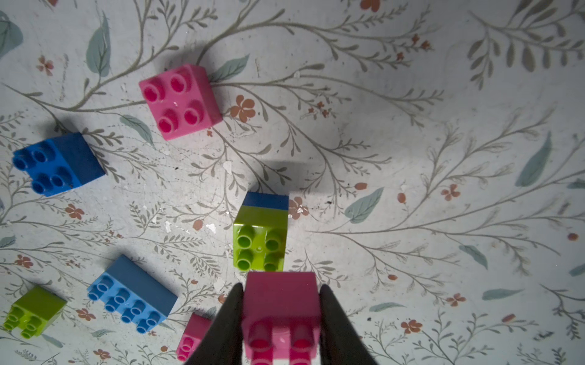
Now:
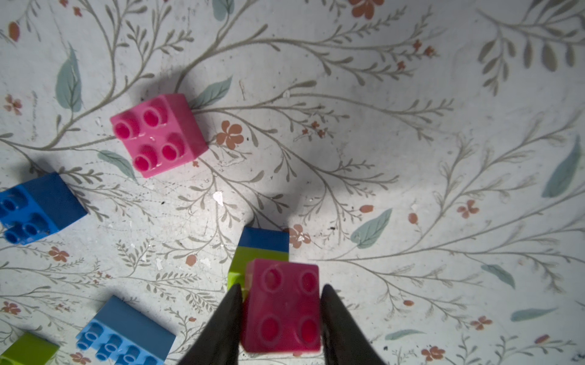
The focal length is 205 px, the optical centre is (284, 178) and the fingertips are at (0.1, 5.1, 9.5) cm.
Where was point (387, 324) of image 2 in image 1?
[371, 296]
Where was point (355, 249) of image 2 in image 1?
[348, 223]
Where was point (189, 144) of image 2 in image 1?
[208, 112]
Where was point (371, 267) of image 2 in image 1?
[361, 241]
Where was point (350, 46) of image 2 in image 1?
[356, 35]
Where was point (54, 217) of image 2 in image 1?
[77, 172]
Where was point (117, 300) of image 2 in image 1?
[126, 259]
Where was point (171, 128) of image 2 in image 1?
[194, 95]
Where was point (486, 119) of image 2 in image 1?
[471, 111]
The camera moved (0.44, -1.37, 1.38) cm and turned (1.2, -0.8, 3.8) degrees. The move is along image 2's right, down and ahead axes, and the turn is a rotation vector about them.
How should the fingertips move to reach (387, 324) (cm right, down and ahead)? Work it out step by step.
Same point in image 1: (371, 296)
Lens distortion: small
Corrected for the turn = (371, 296) rotated by (-1.2, 0.8, -3.8) degrees = (383, 296)
Disparity in y = 296 − 324 = -28 px
Pixels from centre = 296 − 178 = 118 px
Depth = (focal length × move down − pixels from centre × move ahead) / disparity = (205 × (-1.37) − 118 × 1.38) / (-28) = (-280.85 − 162.84) / (-28) = -443.69 / (-28) = 15.8 cm
Right of the camera ≈ 7.9 cm
Down from the camera ≈ 10.5 cm
Offset = (right, down, depth) − fingertips = (7.9, 10.5, 15.8) − (0.1, 5.1, 9.5) = (7.8, 5.4, 6.3) cm
Between the fingers? no
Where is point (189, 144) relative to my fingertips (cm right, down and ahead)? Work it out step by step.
Same point in image 1: (208, 112)
Lens distortion: small, but non-square pixels can throw off triangulation
Estimated depth ≈ 10.4 cm
Right of the camera = (x − centre x) × depth / focal length = (189 − 284) × 10.4 / 205 = -4.8 cm
Down from the camera = (y − centre y) × depth / focal length = (144 − 178) × 10.4 / 205 = -1.7 cm
Offset = (right, down, depth) − fingertips = (-4.8, -1.7, 10.4) − (0.1, 5.1, 9.5) = (-4.9, -6.8, 0.9) cm
Between the fingers? no
